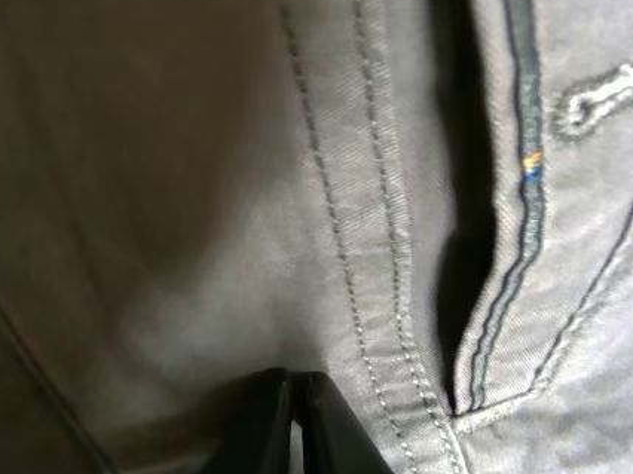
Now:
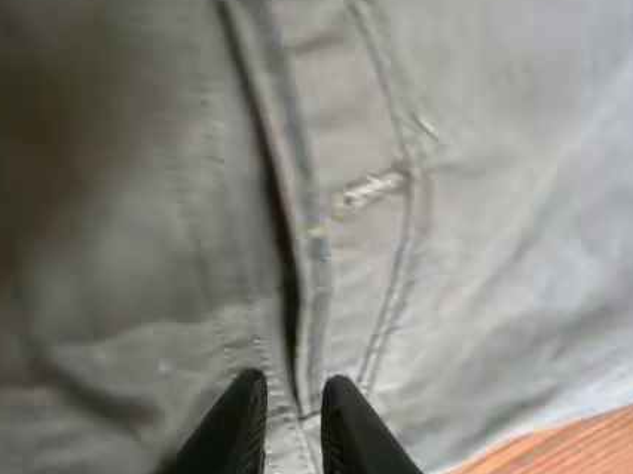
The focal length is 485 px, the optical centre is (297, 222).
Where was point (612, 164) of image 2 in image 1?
out of view
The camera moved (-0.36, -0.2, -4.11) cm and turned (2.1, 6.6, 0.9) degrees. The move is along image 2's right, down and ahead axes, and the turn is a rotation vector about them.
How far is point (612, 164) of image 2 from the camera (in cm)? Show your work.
In image 1: out of view, so can't triangulate
Depth by eye ~ 17.4 cm
